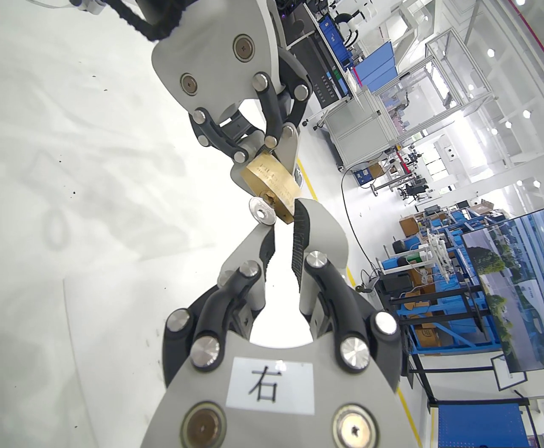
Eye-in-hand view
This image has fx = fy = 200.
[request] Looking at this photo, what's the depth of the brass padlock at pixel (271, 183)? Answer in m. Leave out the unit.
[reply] 0.132
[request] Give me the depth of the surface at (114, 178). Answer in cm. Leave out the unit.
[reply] 22.8
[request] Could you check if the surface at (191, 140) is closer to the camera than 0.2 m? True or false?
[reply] false
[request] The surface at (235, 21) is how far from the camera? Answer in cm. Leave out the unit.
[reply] 9.8
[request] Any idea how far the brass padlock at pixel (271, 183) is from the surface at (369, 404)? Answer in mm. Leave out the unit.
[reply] 112
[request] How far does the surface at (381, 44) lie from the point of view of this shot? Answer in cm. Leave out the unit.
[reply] 574.0
